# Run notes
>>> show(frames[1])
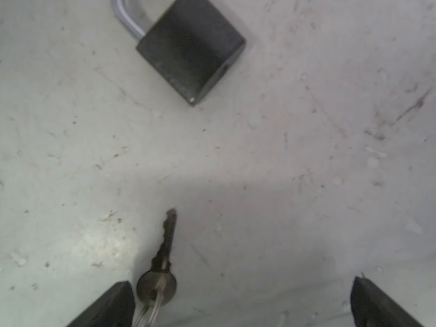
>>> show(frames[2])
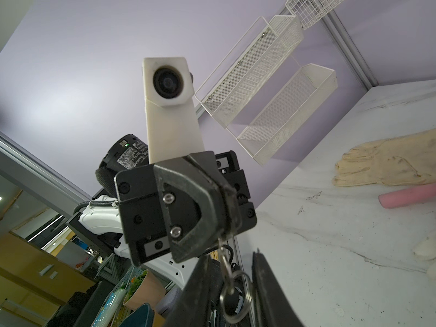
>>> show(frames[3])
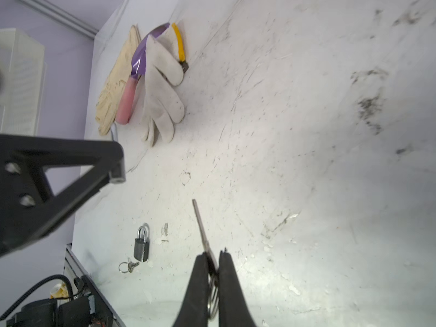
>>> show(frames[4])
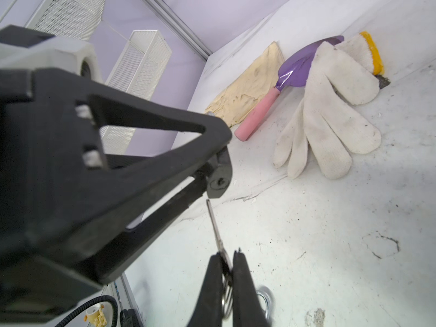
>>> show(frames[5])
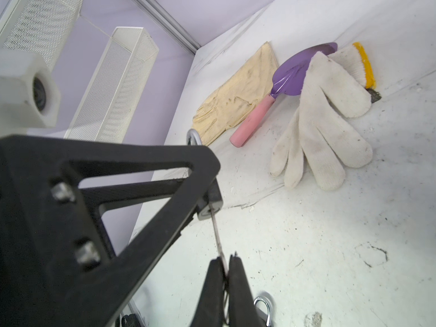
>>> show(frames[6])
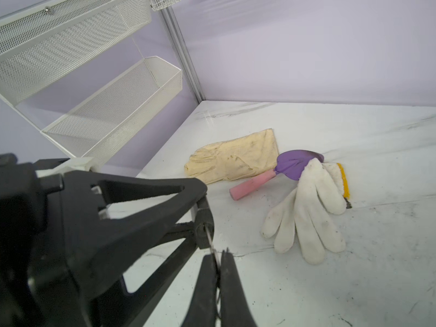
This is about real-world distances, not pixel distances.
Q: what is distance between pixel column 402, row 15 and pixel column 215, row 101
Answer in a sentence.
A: That's roughly 50.7 cm.
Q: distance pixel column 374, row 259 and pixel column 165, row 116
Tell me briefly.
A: About 64.5 cm apart.
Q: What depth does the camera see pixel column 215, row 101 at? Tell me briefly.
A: Somewhere near 70.3 cm.
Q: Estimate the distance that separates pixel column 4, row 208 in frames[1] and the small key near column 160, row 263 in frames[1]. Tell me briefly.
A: Close to 6.7 cm.
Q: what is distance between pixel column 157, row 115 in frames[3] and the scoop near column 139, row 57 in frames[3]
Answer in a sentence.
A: I'd say 12.6 cm.
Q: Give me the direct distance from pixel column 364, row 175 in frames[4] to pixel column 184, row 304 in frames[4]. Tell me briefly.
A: Around 31.0 cm, point to point.
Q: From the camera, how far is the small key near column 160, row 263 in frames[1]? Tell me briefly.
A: 10.5 cm from the camera.
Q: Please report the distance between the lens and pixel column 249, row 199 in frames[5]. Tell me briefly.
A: 30.2 cm from the camera.
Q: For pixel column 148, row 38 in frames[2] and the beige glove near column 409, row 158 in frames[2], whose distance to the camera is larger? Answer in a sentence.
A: The more distant is pixel column 148, row 38 in frames[2].
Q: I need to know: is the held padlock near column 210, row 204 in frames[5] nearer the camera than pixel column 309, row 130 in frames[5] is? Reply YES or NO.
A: YES.
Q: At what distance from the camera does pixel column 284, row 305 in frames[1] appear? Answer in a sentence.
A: Its depth is about 10.5 cm.
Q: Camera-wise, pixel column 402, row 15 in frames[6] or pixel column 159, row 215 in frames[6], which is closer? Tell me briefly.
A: Pixel column 159, row 215 in frames[6], I think.
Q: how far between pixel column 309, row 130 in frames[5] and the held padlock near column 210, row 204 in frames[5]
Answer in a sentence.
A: That's roughly 19.8 cm.
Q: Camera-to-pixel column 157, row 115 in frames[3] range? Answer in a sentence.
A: I'd say 30.8 cm.
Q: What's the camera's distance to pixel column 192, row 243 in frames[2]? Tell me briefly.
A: Depth: 10.3 cm.
